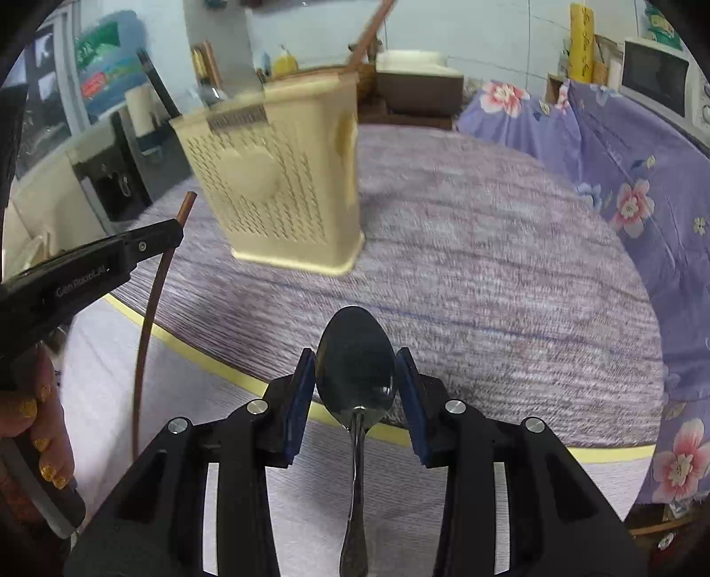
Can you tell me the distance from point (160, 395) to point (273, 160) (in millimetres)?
202

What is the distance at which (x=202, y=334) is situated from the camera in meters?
0.21

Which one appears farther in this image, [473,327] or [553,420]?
[473,327]

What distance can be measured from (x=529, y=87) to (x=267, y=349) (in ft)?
4.29

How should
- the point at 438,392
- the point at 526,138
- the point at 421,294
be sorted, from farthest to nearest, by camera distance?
the point at 526,138
the point at 421,294
the point at 438,392

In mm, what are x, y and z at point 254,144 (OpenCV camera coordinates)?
(-67, -94, 156)

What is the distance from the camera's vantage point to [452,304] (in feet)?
0.68

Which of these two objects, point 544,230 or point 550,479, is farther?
point 544,230

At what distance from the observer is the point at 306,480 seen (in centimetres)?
13.0

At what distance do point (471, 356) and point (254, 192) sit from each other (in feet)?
0.66

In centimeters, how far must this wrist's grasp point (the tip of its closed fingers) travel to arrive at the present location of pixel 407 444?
6.6

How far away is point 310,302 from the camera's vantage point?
0.724 ft

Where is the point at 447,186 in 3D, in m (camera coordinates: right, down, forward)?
(0.118, -0.129, 0.324)

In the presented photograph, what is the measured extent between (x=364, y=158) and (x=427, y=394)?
396 millimetres

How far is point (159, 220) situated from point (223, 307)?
0.909ft

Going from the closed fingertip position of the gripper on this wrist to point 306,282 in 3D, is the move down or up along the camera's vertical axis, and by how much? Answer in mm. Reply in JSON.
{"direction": "up", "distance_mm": 40}

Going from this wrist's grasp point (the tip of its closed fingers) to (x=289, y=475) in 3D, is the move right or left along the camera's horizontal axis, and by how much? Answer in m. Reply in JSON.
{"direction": "left", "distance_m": 0.041}

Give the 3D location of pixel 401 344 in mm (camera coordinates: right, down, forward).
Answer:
(32, 41, 187)

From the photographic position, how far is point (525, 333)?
0.584 ft

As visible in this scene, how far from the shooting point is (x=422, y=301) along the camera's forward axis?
21.1 cm

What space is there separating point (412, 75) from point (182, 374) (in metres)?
0.71

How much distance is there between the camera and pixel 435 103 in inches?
21.97

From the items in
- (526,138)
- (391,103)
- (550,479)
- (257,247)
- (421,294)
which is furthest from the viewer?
(391,103)

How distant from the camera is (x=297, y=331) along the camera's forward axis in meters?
0.20

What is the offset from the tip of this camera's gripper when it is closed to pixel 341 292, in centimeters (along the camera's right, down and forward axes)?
(-1.3, -3.2, 9.6)

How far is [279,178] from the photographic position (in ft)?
0.58

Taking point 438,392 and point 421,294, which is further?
point 421,294
